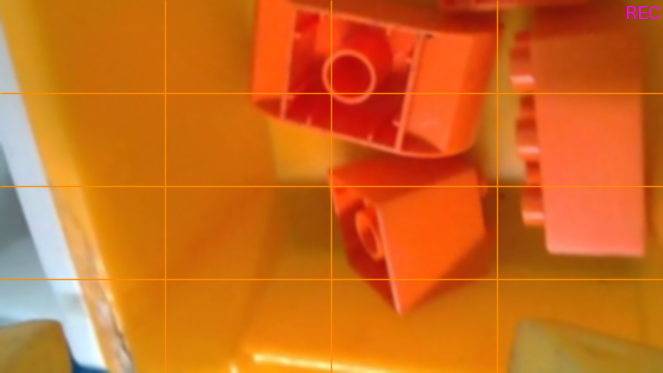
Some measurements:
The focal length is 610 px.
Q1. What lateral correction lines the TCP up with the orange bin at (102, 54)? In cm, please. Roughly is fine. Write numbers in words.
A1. left: four centimetres

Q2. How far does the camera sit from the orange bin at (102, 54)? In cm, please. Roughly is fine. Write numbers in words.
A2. twelve centimetres

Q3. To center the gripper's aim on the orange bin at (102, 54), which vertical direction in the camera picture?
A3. up

